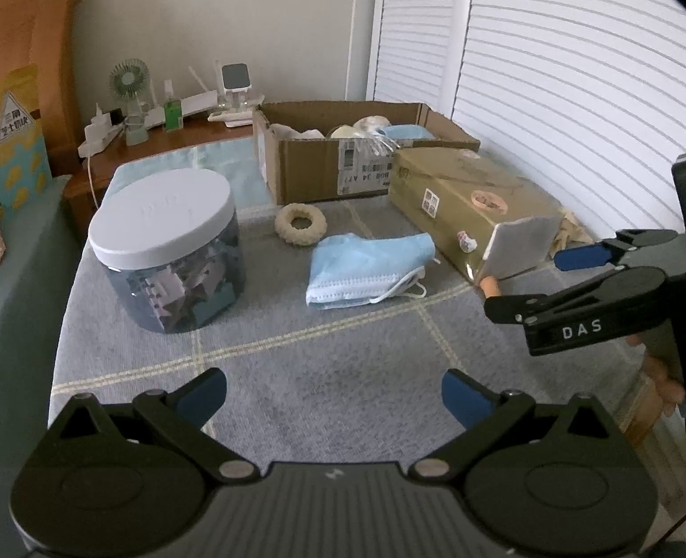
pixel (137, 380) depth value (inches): 6
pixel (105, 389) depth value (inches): 6
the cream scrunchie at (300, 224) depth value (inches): 11
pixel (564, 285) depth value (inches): 10
